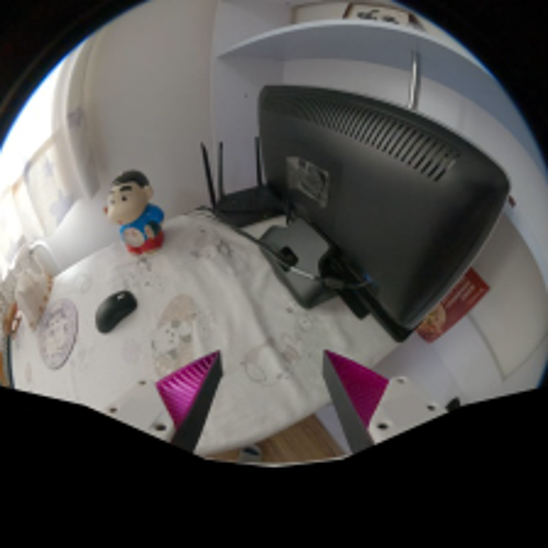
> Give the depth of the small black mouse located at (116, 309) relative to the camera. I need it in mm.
It's roughly 366 millimetres from the lens.
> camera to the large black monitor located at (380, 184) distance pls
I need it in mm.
Around 215 millimetres.
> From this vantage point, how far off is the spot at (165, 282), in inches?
17.8 inches.
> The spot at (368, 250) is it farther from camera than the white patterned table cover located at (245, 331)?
no
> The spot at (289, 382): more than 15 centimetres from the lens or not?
yes
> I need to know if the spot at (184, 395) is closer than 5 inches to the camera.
yes
